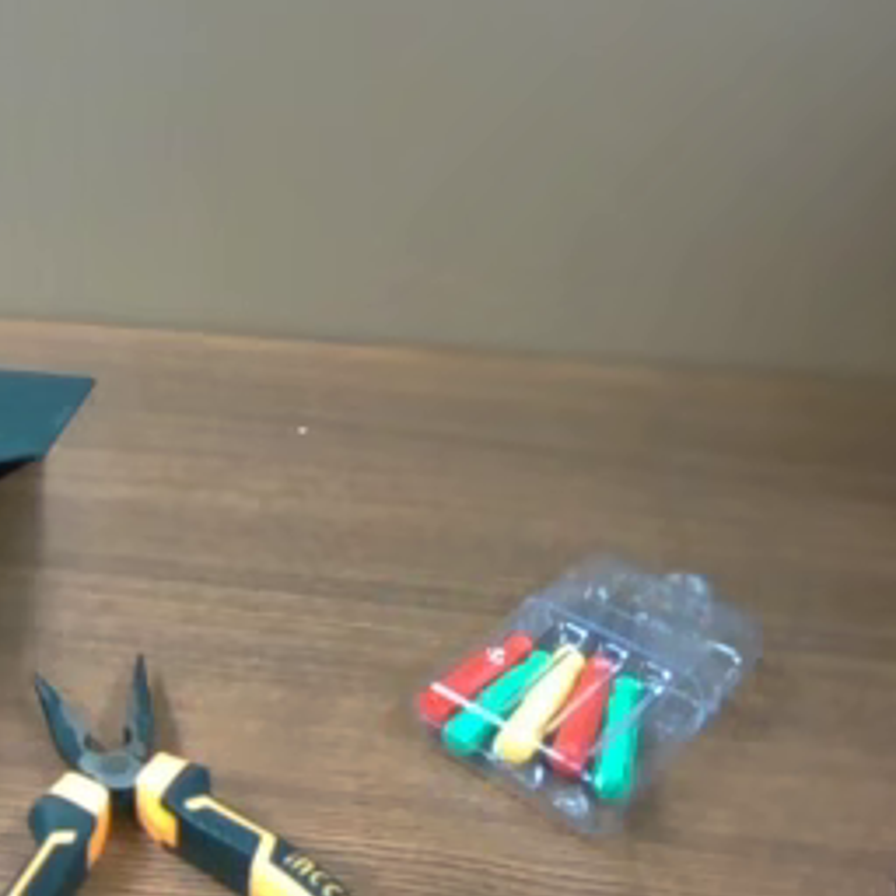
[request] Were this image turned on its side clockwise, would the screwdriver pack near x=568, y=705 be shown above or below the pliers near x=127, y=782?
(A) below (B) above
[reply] (A)
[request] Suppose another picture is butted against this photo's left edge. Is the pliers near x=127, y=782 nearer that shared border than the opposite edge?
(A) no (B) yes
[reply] (B)
